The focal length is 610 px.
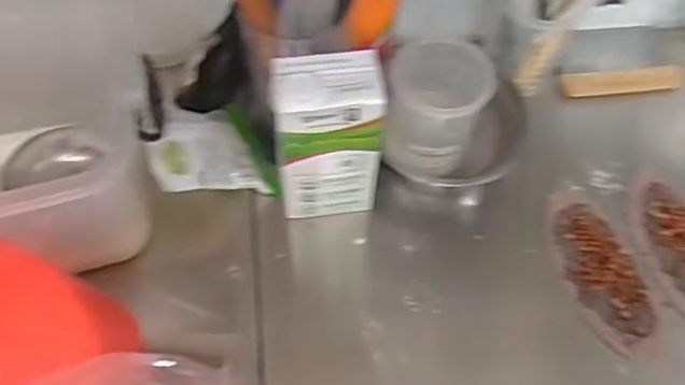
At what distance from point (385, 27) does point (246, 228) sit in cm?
27.8

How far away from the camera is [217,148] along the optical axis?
61.2cm

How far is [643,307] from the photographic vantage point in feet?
2.06

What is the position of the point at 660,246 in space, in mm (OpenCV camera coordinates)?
(341, 58, 658)

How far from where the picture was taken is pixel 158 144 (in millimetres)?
577

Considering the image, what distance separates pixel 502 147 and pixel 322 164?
0.23m

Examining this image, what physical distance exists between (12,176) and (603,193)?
0.64 meters

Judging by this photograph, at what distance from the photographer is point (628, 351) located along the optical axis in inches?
23.72

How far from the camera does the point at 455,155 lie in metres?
0.67

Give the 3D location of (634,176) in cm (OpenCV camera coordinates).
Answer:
(33.7, -1.8, 70.8)

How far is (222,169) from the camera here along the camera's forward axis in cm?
61.7

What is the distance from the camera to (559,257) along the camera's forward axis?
2.139 ft

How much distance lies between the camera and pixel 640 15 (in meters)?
0.83

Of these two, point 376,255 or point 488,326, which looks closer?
point 488,326

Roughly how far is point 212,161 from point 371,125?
0.17 m

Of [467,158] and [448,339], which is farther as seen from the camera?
[467,158]

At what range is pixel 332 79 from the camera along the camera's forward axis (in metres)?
0.51

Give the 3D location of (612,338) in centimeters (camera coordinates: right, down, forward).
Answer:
(26.6, 14.4, 60.7)

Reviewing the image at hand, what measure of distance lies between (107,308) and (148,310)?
15.4cm

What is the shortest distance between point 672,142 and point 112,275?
2.427 feet

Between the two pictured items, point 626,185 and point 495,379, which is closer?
point 495,379
